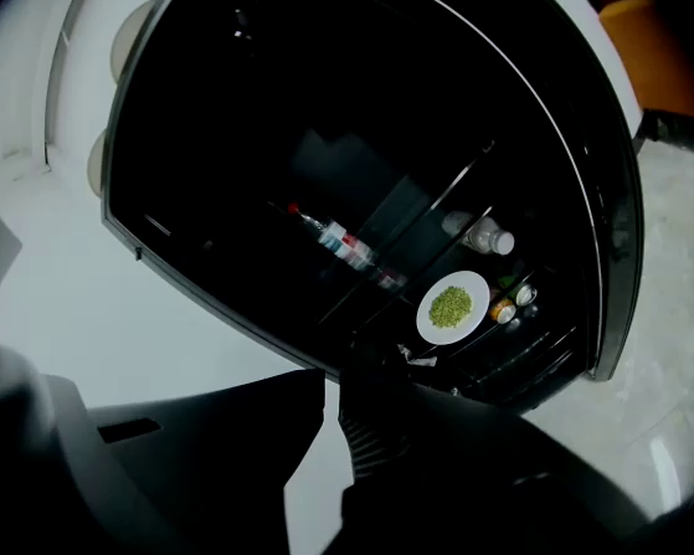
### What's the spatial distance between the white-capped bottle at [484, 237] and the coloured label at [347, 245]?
26.9 cm

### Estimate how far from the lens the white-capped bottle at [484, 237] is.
28.7 cm

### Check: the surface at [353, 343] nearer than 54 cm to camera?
yes

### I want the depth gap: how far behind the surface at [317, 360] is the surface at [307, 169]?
14.5 cm

